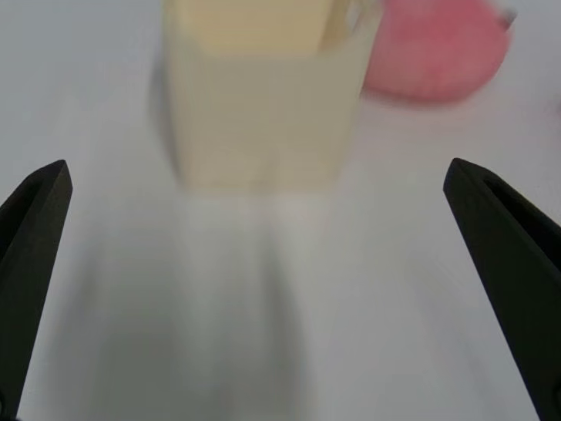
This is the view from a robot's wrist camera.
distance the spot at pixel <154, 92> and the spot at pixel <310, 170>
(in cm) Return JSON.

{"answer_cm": 17.2}

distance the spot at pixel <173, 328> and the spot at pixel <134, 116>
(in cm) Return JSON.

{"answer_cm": 20.2}

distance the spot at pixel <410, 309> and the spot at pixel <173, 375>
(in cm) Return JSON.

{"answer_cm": 13.7}

